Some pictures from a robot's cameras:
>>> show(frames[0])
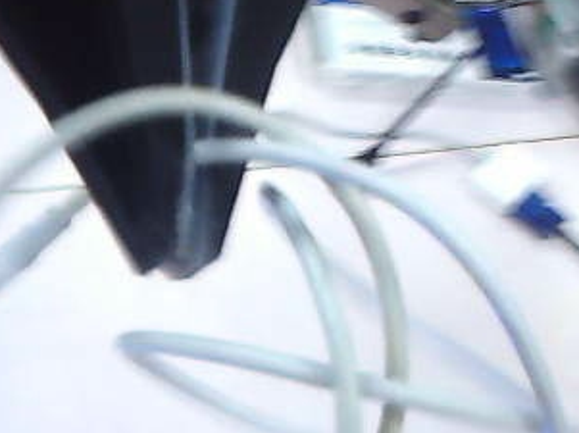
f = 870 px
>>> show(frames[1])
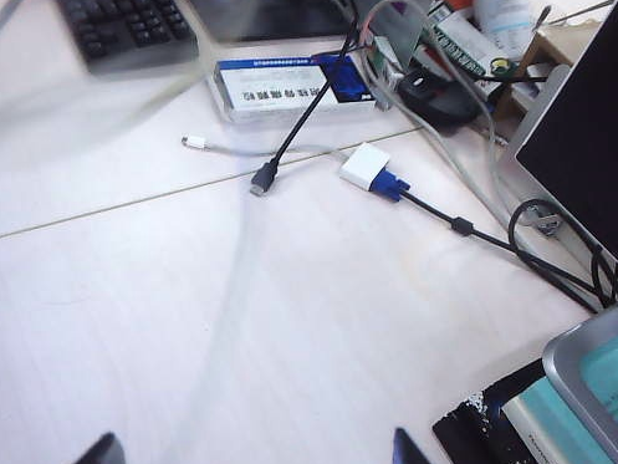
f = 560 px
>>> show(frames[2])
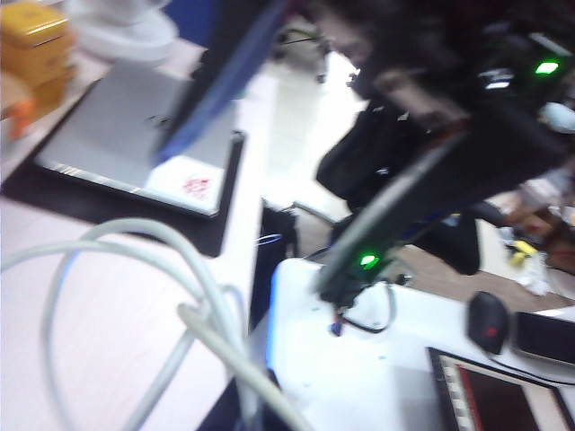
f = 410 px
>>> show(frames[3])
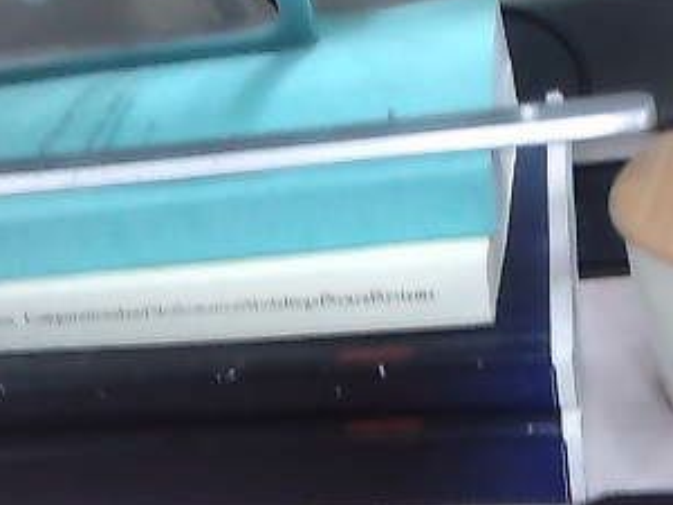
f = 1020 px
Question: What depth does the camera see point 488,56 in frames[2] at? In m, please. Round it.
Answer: ~0.15 meters.

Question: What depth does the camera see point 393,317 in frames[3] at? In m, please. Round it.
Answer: ~0.33 meters.

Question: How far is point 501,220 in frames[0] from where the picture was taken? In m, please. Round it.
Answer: ~0.65 meters.

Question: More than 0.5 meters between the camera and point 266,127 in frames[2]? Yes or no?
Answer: Yes.

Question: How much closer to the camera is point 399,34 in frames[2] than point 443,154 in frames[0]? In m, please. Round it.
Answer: 0.54 meters.

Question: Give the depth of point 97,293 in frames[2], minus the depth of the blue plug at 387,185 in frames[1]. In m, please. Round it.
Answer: -0.20 meters.

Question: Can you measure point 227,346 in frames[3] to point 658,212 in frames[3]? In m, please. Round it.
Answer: ~0.15 meters.

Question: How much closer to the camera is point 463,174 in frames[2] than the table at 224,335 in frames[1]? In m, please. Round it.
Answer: 0.36 meters.

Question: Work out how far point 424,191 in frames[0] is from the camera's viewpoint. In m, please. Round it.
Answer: ~0.65 meters.

